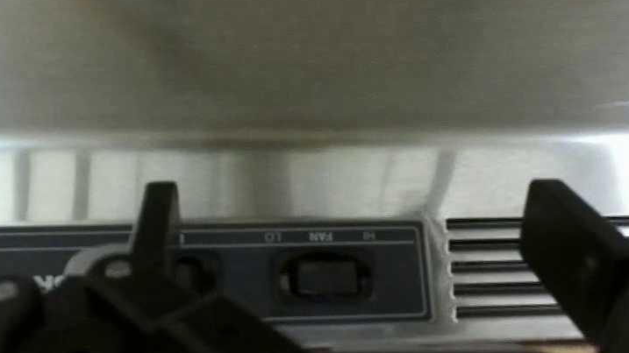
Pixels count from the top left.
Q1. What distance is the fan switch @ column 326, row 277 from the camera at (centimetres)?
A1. 19 centimeters from the camera.

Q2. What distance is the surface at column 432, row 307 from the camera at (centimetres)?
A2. 20 centimeters from the camera.

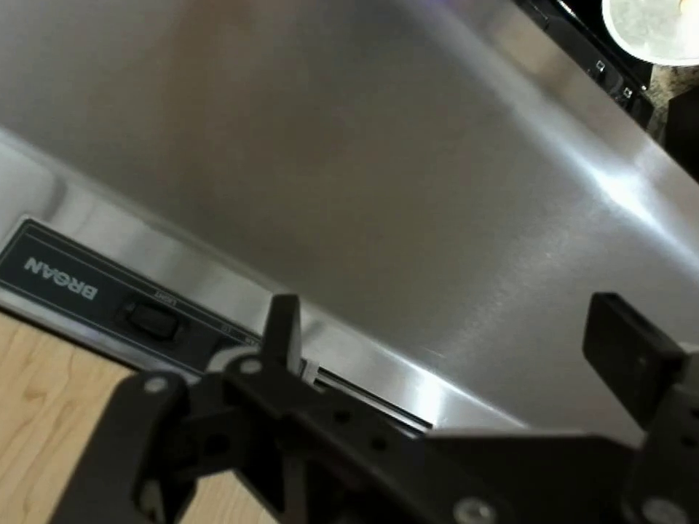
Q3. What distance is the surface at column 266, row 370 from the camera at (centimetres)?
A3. 11 centimeters from the camera.

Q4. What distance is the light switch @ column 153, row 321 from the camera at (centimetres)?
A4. 24 centimeters from the camera.

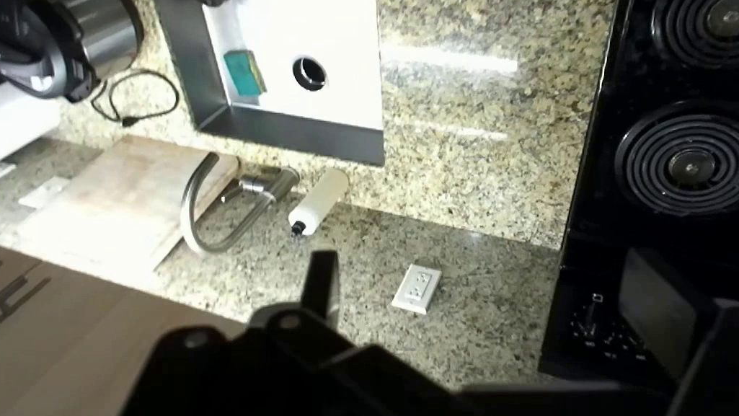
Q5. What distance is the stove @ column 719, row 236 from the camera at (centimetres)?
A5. 90 centimeters from the camera.

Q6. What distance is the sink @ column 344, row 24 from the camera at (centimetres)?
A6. 109 centimeters from the camera.

